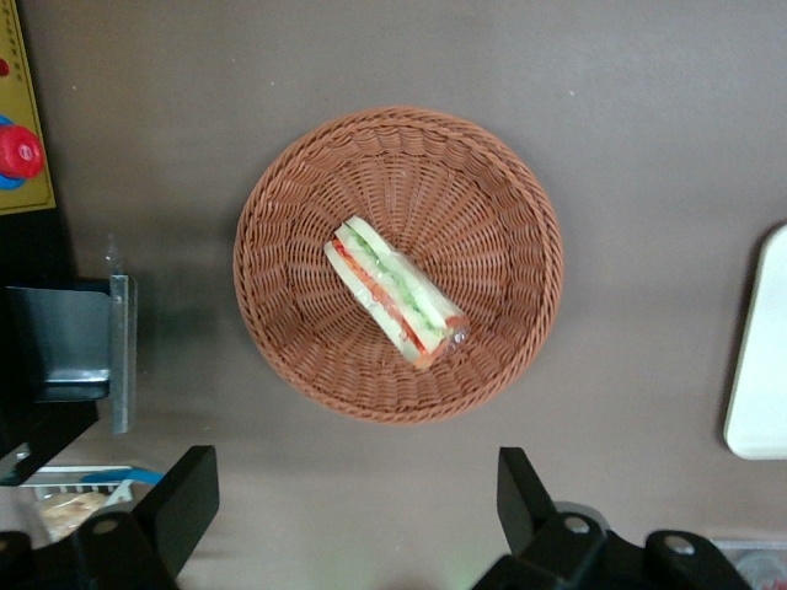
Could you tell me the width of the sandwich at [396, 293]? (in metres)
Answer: I'd estimate 0.054 metres.
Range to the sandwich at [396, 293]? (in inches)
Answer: 15.3 inches, roughly.
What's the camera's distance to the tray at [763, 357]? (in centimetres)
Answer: Maybe 49.4 centimetres.
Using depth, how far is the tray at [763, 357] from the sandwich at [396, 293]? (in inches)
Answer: It's about 15.8 inches.
